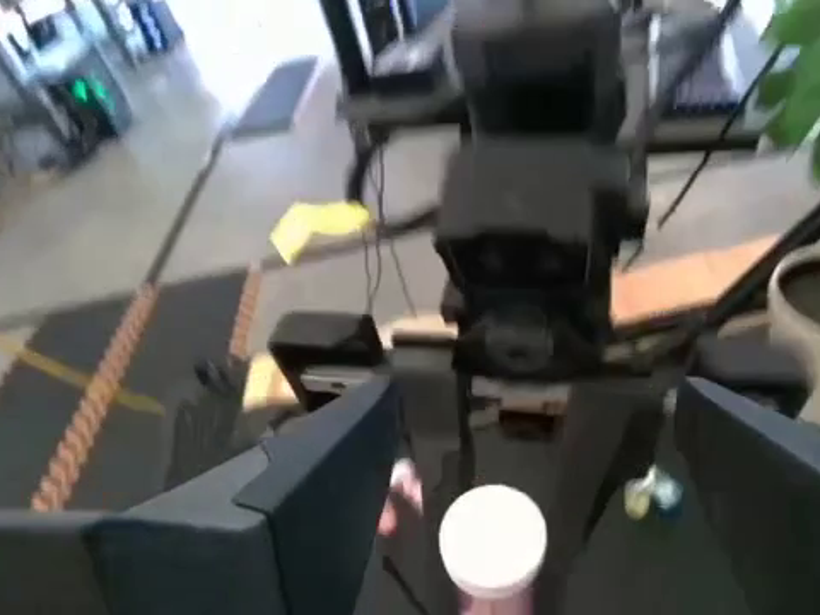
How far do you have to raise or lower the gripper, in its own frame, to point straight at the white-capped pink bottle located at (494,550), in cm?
4.1 cm down
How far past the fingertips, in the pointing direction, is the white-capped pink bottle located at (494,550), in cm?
around 0.6 cm
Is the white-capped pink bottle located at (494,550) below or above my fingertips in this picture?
below
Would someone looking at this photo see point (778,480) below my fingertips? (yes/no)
yes
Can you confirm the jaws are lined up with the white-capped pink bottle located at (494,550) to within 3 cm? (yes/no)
no
